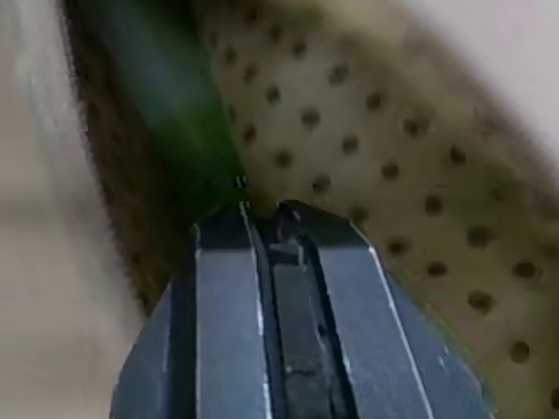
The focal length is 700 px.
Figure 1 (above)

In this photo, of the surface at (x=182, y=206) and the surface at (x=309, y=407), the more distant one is the surface at (x=182, y=206).
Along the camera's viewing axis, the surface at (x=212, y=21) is 0.118 m out.
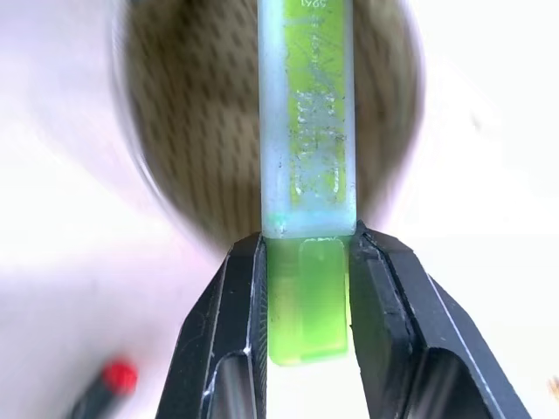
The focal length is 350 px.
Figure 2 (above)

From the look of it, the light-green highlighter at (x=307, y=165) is 0.088 m from the camera.
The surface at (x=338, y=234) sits 0.090 m from the camera.
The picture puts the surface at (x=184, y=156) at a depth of 0.181 m.
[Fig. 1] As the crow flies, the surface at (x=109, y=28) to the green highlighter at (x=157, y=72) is 0.011 m.
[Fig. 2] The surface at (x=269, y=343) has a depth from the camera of 0.092 m.
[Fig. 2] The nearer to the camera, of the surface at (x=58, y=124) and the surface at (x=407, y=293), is the surface at (x=407, y=293).
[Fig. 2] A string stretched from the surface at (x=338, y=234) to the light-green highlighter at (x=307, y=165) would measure 0.020 m.
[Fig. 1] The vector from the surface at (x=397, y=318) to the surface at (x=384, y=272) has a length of 0.007 m.
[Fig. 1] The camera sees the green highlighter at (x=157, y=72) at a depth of 0.115 m.
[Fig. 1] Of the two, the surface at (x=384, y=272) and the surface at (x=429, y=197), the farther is the surface at (x=429, y=197).
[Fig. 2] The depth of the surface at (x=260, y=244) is 0.089 m.
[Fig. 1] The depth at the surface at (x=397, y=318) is 0.070 m.
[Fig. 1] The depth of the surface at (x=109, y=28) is 0.114 m.
